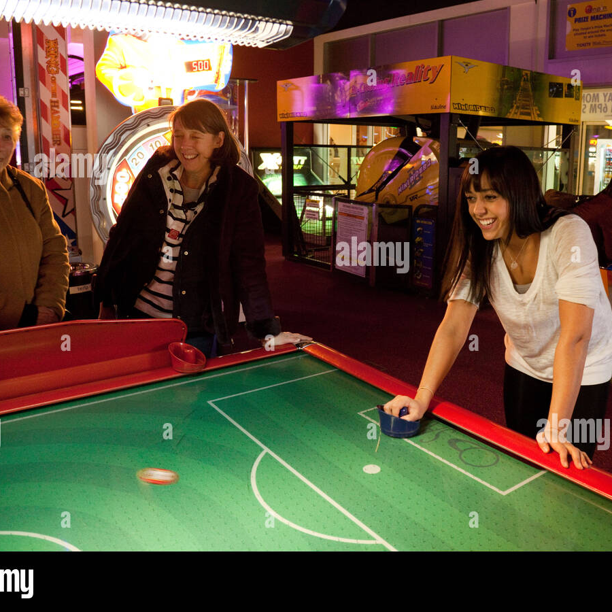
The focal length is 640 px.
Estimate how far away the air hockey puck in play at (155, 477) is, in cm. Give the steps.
Edges: (137, 473), (178, 479)
True span ≈ 9.4 cm
Span in the image = √((178 - 137)² + (479 - 473)²) = 41 px
Distance from the camera = focal length × true span / span in the image = 640 × 9.4 / 41 = 146.7 cm
